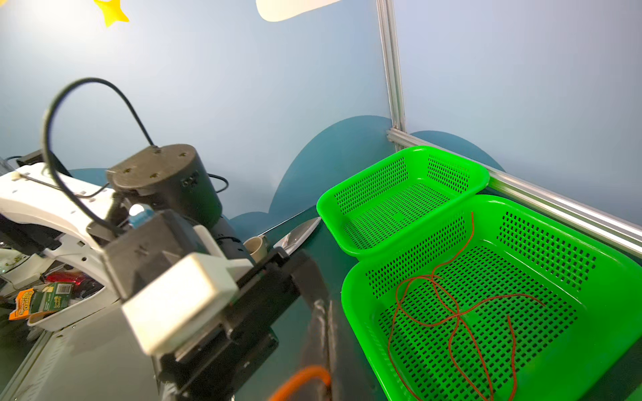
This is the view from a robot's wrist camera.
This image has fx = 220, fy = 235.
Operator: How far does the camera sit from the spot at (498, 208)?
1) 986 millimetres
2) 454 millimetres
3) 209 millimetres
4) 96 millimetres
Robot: 2) 454 millimetres
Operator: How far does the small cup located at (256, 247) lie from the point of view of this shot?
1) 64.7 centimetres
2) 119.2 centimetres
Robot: 1) 64.7 centimetres
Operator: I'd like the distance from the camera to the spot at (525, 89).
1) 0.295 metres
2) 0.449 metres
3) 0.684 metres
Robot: 2) 0.449 metres
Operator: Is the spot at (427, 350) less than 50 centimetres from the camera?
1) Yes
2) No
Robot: 1) Yes
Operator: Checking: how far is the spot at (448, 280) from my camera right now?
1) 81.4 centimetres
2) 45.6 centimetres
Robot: 2) 45.6 centimetres
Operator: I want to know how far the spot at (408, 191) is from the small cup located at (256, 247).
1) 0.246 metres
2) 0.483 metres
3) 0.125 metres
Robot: 2) 0.483 metres
